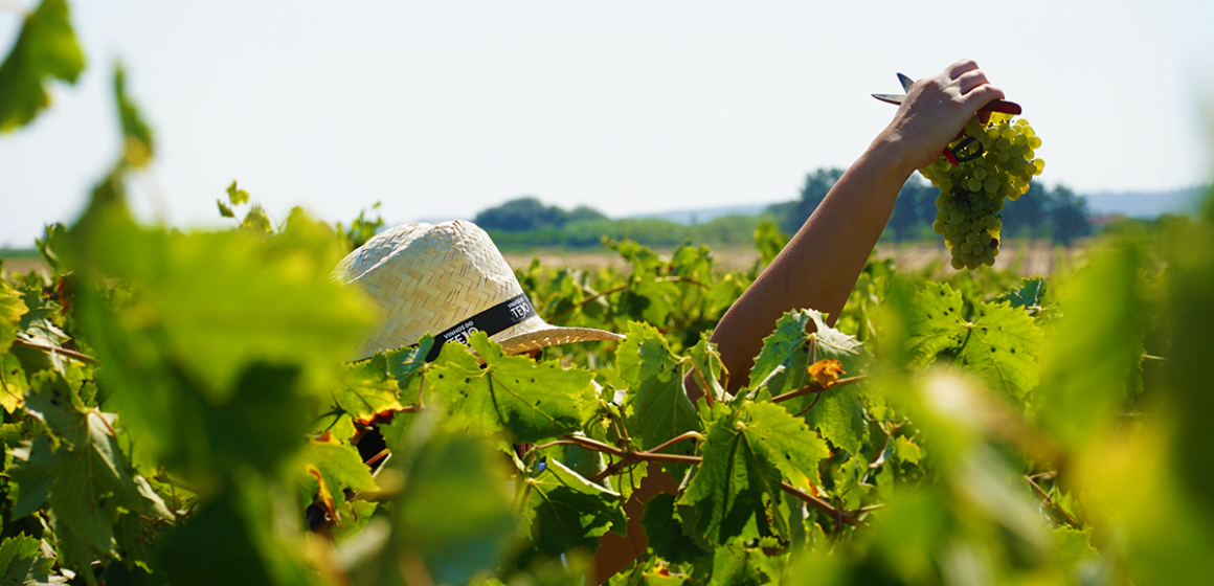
Question: Distance between the pruning shears at <969, 141> and the surface at <22, 70> please
Measure in cm. Just the number.
Answer: 80.2

Question: So how far is the green grape at <983, 188> from the straw hat at <448, 290>? Measure in cm. Just the number.
Answer: 58.5

Question: the straw hat at <448, 290> further from lens than the pruning shears at <969, 141>
(yes/no)
Answer: Yes.

Question: Could you work out the distance between the surface at <1080, 372> and the surface at <861, 219>? Measure in cm. Just the number.
Answer: 66.8

Question: How far away does the green grape at <983, 188> sit from the point where this was shot? Measure in cm. Just the number.
Answer: 86.5

